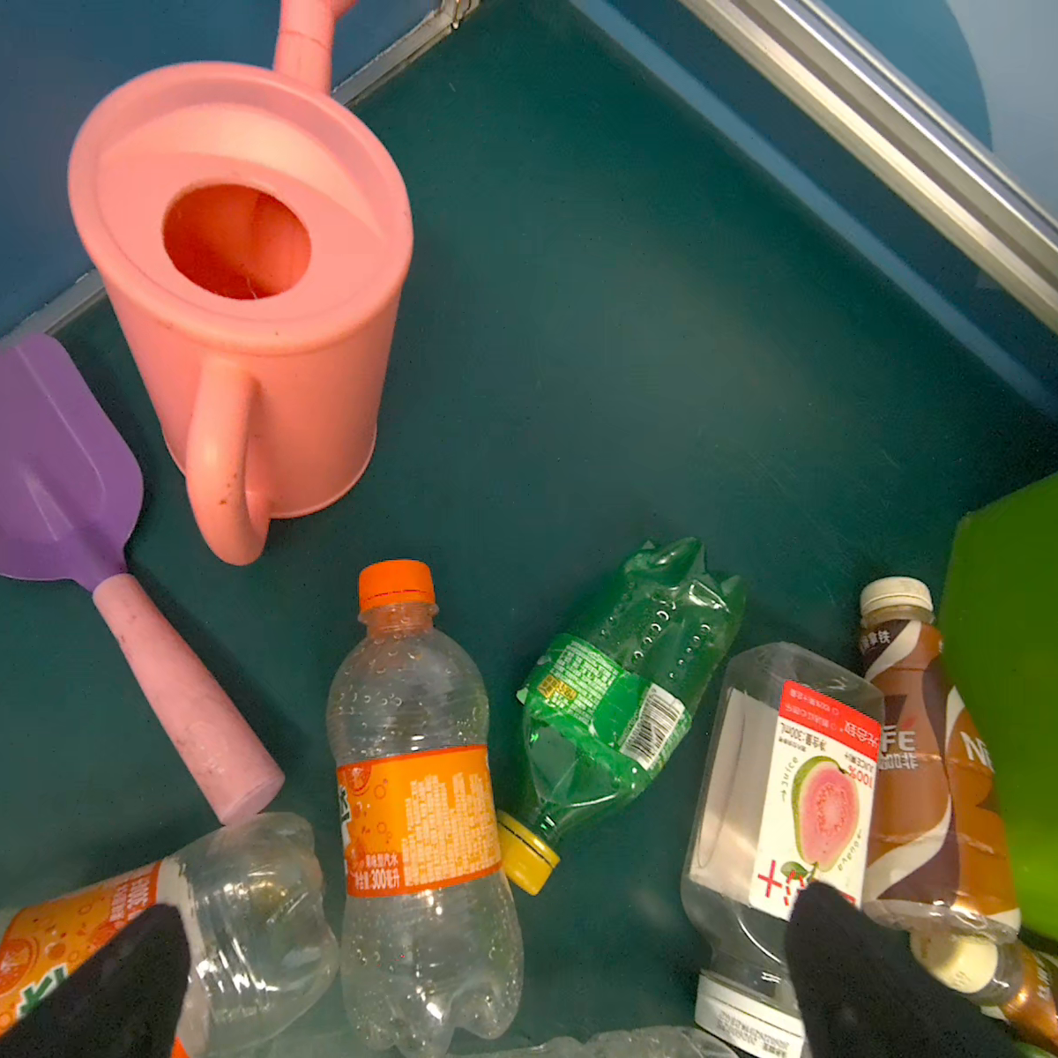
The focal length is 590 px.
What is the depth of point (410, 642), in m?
0.223
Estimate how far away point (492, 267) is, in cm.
33.9
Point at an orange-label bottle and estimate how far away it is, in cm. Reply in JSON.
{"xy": [421, 806], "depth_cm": 19.8}
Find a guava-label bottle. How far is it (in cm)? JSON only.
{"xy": [787, 806], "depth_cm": 24.8}
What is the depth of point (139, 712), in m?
0.236
